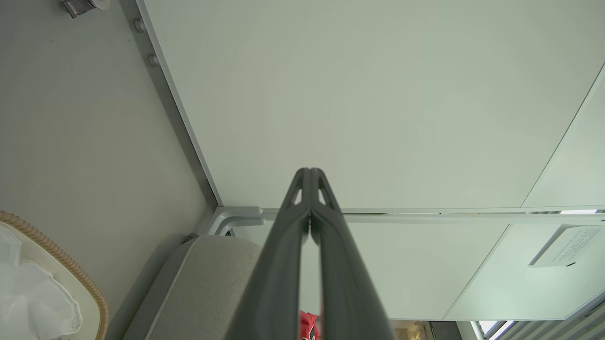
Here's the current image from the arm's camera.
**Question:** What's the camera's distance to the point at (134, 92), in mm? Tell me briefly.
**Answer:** The range from the camera to the point at (134, 92) is 596 mm.

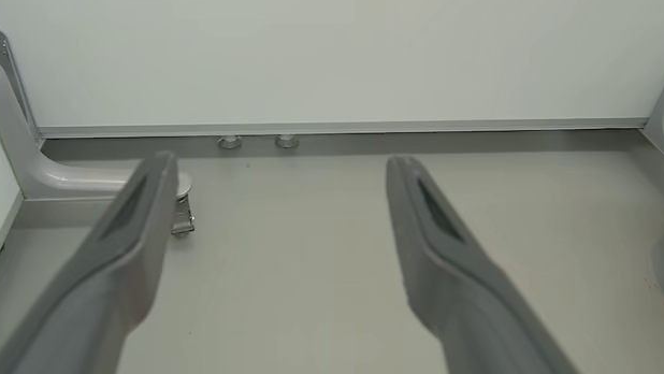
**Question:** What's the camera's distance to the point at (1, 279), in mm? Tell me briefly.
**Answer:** The range from the camera to the point at (1, 279) is 615 mm.

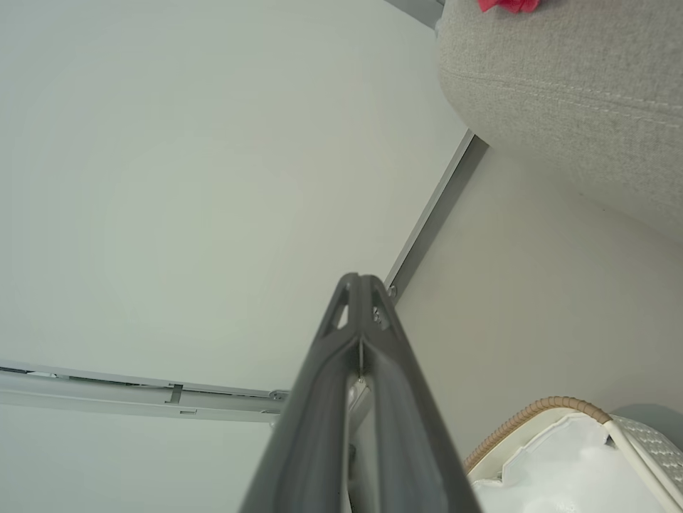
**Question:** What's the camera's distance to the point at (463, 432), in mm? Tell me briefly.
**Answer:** The range from the camera to the point at (463, 432) is 628 mm.

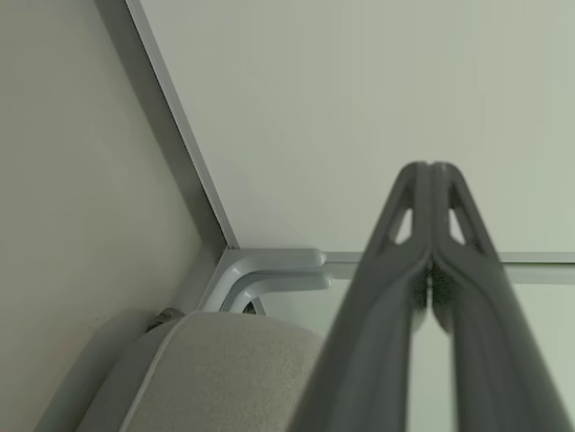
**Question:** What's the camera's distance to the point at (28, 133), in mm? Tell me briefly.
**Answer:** The range from the camera to the point at (28, 133) is 662 mm.

